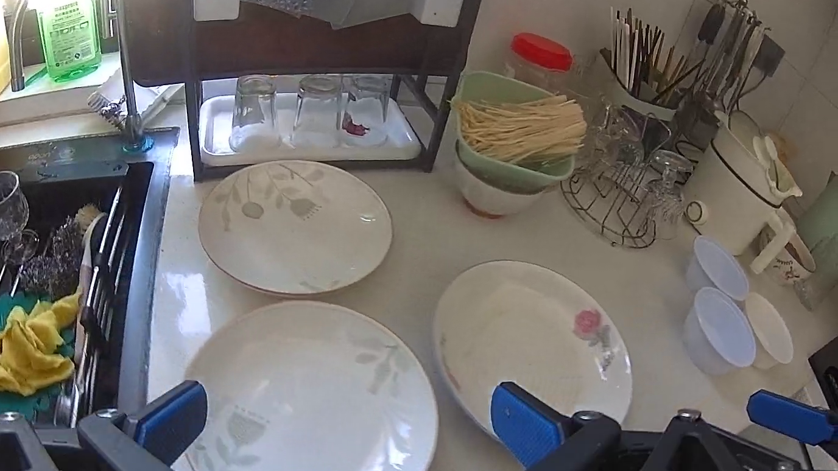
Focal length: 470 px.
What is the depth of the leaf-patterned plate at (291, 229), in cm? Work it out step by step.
Physical size ~ 18.2 cm
Opposite edges: (198, 229), (391, 229)
Size in pixels = 391 - 198 = 193 px
Depth = focal length * physical size / size in pixels = 470 * 18.2 / 193 = 44.3 cm
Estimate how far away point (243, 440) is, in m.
0.317
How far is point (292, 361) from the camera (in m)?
0.361
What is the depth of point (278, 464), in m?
0.311
